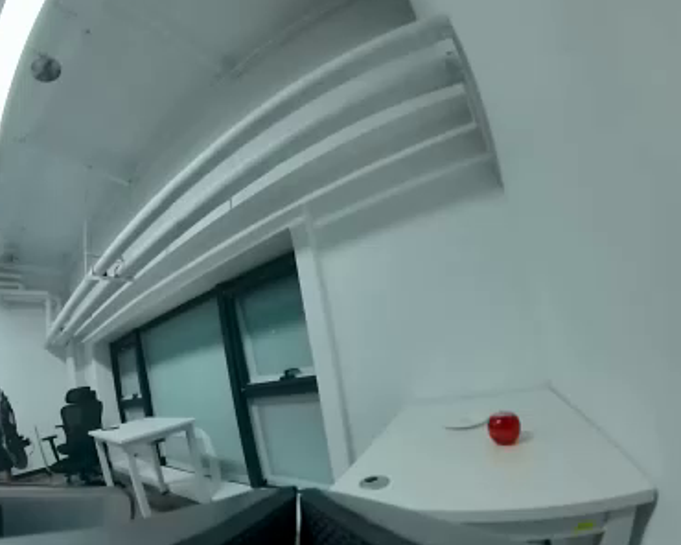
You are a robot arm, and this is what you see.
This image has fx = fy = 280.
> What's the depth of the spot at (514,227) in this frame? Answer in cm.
113.4 centimetres
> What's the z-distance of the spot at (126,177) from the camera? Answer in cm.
242.3 centimetres
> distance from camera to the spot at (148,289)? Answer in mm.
2274 millimetres
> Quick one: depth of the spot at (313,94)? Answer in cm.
109.2 centimetres
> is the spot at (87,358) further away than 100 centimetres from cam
yes
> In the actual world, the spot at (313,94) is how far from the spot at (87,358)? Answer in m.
4.316 metres
